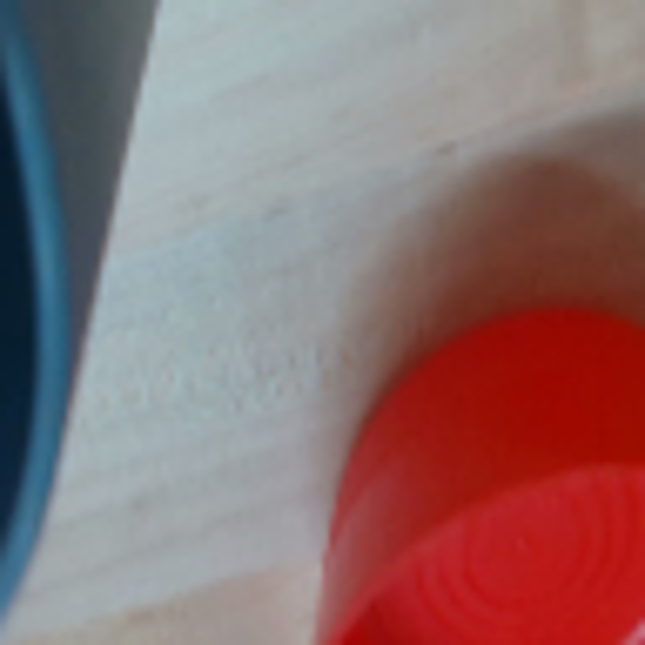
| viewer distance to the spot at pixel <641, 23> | 6.0 inches. |
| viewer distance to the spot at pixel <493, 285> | 6.9 inches. |
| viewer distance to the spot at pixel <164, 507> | 7.8 inches. |
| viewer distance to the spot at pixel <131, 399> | 7.2 inches. |
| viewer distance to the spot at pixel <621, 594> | 8.1 inches. |
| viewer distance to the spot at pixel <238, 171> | 6.4 inches. |
